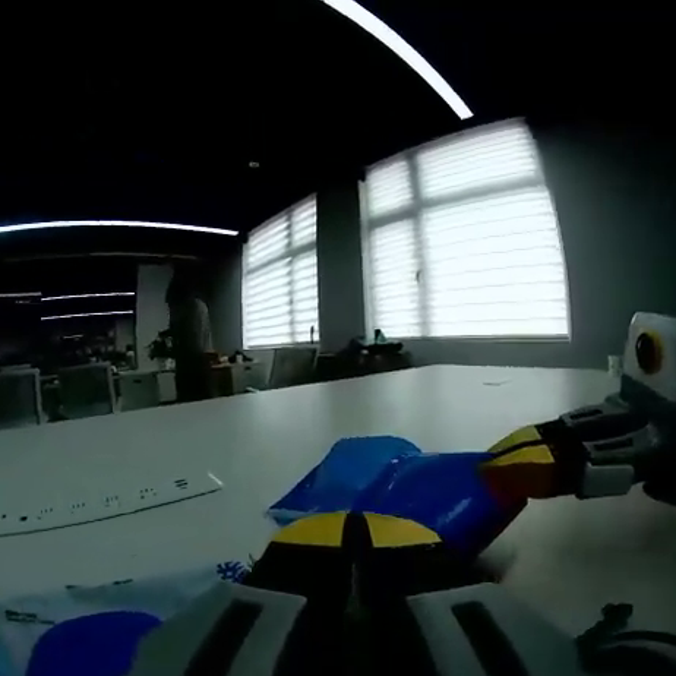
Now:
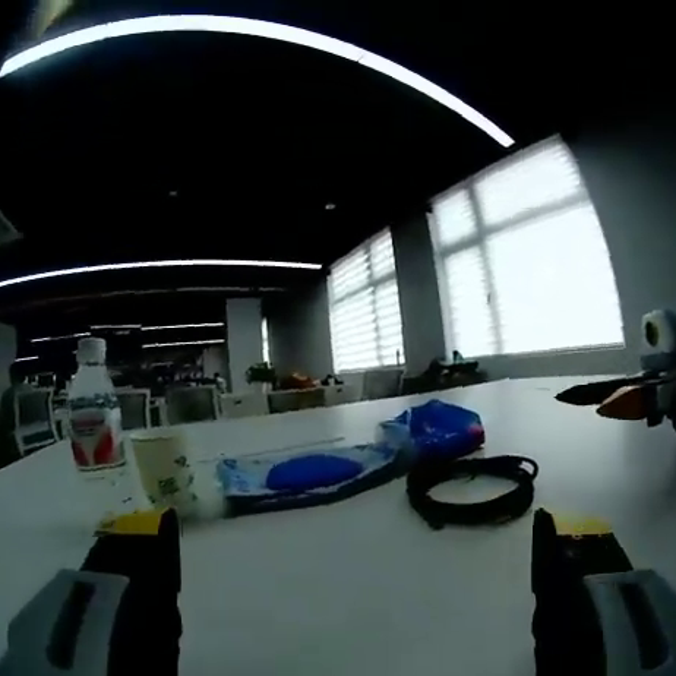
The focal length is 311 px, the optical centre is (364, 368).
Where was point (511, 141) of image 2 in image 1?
[469, 113]
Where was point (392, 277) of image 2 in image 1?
[313, 247]
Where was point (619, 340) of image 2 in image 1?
[564, 332]
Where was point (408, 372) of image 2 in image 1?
[323, 350]
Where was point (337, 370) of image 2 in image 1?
[246, 346]
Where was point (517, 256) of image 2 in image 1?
[455, 234]
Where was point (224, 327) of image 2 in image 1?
[134, 296]
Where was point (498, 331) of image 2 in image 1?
[426, 312]
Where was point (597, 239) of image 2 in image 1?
[549, 225]
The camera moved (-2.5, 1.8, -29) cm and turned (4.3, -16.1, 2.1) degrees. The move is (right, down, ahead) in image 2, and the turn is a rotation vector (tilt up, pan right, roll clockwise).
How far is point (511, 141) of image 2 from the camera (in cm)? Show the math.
In image 1: (469, 113)
Lens distortion: too large to triangulate
Estimated depth ≈ 178.3 cm
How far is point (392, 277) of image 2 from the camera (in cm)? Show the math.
In image 1: (313, 247)
Lens distortion: too large to triangulate
Estimated depth ≈ 388.0 cm
